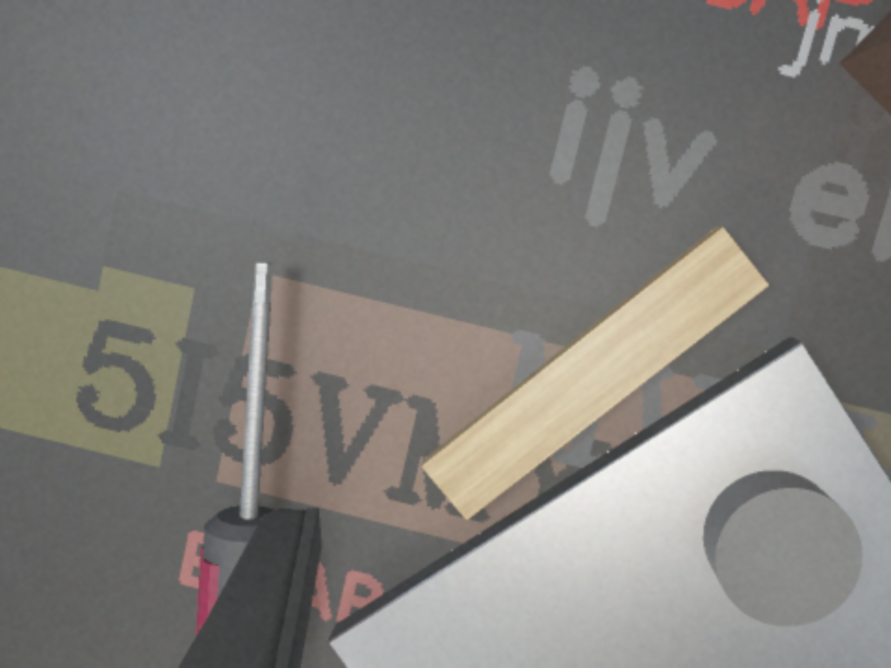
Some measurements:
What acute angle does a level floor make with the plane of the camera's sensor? 9°
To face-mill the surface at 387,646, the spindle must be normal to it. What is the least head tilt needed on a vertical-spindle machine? 0°
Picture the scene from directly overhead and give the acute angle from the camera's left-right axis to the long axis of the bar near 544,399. 40°
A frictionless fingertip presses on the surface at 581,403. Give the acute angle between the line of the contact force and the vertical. 0°
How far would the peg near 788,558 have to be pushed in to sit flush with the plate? 15 mm
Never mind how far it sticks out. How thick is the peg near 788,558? 34 mm
